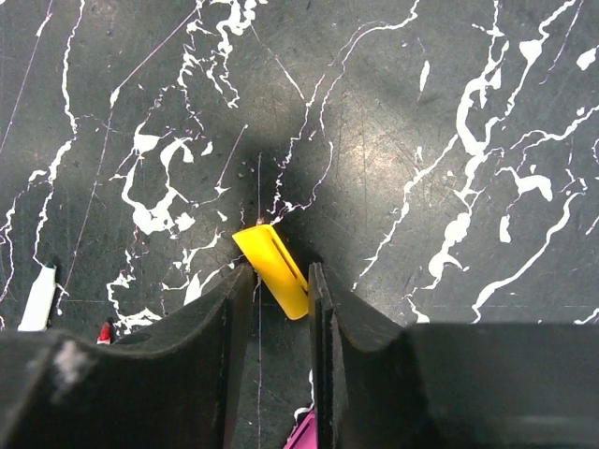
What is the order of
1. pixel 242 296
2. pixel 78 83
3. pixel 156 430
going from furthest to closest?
pixel 78 83 → pixel 242 296 → pixel 156 430

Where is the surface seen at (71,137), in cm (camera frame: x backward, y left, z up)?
(-14.0, 8.8, 3.5)

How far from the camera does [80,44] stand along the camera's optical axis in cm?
13.3

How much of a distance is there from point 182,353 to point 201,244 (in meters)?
0.102

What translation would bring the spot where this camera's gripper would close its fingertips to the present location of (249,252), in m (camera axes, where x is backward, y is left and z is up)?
(0.005, 0.012, 0.007)

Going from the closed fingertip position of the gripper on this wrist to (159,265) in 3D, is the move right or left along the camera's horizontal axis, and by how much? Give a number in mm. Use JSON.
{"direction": "left", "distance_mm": 50}

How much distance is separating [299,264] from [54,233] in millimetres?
101

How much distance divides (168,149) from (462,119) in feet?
0.369

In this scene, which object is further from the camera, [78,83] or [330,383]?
[78,83]

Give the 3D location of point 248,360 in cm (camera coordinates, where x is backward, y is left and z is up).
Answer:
(-16.2, 2.3, -5.9)

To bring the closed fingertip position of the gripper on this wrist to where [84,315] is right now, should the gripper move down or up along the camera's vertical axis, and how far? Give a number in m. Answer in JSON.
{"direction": "down", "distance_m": 0.021}

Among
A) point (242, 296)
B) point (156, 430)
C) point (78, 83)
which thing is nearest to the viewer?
point (156, 430)

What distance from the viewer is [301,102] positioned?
13.7 centimetres

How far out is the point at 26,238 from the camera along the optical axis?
0.491 ft

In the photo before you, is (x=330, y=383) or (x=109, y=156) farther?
(x=109, y=156)

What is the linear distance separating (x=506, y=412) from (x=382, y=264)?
0.402 feet

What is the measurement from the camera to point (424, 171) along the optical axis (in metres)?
0.143

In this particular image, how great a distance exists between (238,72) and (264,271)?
76 mm

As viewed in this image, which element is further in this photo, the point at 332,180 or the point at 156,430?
the point at 332,180

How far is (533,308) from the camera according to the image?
156 mm

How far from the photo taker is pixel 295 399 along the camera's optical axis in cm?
16.6

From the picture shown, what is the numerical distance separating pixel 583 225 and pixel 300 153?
0.118m

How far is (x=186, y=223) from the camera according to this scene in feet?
0.485

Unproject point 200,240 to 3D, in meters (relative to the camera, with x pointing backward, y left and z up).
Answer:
(-0.149, 0.040, -0.005)

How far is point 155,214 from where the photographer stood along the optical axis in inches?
5.79

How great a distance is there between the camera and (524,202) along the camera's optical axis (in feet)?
0.477

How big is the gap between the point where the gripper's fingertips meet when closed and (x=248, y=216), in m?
0.025
